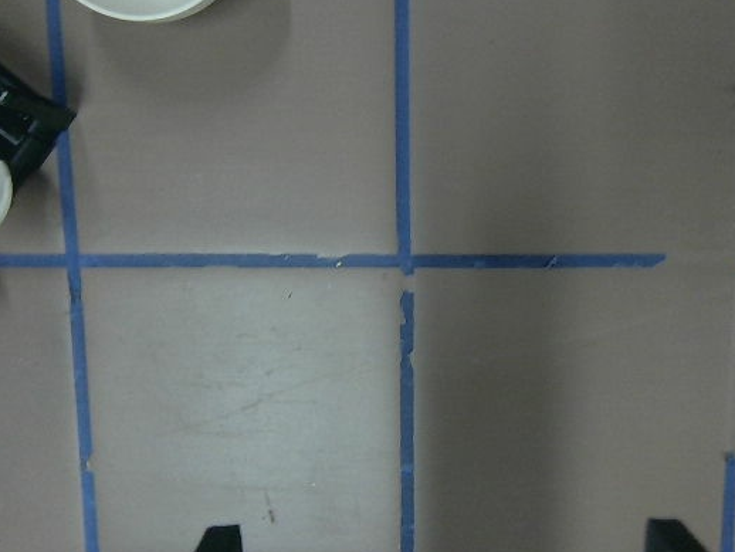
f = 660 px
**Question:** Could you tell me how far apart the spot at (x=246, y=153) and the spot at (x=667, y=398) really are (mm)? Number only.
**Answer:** 353

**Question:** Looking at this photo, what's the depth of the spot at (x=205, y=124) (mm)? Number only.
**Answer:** 477

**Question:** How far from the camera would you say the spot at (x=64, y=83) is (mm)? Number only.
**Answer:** 481

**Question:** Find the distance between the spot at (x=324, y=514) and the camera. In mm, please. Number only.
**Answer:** 502

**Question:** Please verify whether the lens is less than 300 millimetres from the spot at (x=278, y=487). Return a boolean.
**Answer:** False

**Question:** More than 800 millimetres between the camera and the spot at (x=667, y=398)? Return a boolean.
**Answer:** False

